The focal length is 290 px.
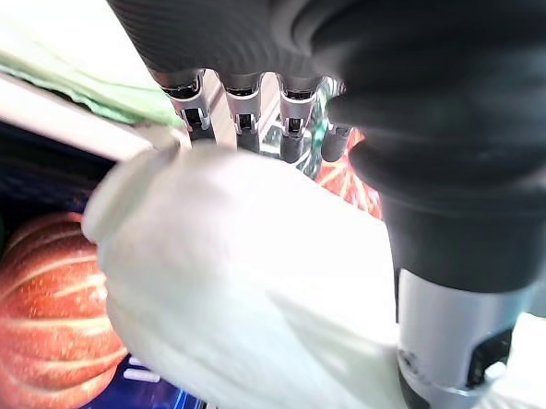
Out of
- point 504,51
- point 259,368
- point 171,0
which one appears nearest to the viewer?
point 504,51

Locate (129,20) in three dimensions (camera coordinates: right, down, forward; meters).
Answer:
(-0.036, -0.046, 0.075)

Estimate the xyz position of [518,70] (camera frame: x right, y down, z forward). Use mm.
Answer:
(32, -18, 39)

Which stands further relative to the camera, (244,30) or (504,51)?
(244,30)

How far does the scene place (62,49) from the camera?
181mm

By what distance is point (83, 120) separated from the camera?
0.20m

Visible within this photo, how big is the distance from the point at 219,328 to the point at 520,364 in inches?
4.53

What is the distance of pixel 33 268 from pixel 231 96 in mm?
297

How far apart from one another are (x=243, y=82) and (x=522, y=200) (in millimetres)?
100

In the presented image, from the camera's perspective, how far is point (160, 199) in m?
0.12

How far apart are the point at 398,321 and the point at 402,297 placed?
0.01 meters

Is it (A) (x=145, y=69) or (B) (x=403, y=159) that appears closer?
(B) (x=403, y=159)

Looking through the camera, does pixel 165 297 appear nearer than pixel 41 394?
Yes

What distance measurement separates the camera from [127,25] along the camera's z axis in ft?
0.26

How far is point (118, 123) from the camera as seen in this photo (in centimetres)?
23.2

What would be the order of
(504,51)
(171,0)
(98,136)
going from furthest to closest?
1. (98,136)
2. (171,0)
3. (504,51)

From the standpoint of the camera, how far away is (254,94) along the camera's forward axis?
131 millimetres

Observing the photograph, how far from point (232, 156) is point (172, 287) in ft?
0.21

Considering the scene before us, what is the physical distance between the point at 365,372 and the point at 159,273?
85 millimetres

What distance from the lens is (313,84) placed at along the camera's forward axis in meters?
0.12

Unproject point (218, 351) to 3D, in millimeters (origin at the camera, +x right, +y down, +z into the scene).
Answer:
(-21, 55, 106)

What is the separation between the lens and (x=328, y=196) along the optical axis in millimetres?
126

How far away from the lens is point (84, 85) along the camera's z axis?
19.9 centimetres
